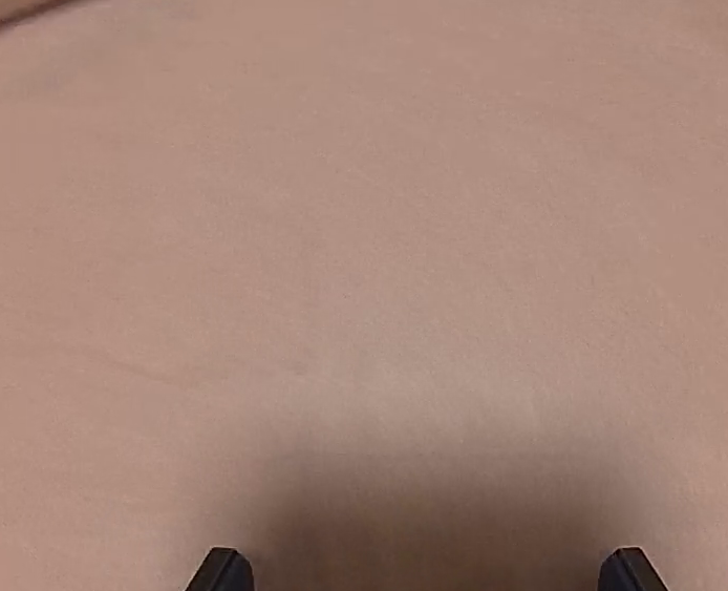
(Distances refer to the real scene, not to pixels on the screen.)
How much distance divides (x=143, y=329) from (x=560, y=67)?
151 millimetres

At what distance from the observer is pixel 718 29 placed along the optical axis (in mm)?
208

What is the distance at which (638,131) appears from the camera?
0.570 ft

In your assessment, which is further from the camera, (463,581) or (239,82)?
(239,82)

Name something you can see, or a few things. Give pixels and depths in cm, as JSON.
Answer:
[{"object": "bed", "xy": [430, 218], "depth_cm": 15.9}]

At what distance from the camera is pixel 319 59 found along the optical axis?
0.215m

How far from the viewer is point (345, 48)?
21.7 cm

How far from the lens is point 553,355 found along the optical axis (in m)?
0.130

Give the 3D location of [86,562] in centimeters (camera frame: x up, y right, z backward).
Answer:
(-5.4, -6.1, -12.0)

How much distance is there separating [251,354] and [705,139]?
14.2 centimetres

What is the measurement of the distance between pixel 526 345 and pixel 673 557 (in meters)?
0.053

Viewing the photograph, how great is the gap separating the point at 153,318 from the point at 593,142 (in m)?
0.127

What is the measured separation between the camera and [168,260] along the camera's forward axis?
6.48 inches

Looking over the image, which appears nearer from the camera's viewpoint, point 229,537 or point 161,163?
point 229,537

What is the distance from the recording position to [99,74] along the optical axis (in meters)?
0.236

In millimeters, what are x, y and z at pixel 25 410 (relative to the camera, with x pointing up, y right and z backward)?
(-26, -85, -143)

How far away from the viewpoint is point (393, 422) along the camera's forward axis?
128 millimetres

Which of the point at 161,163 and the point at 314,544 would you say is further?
the point at 161,163
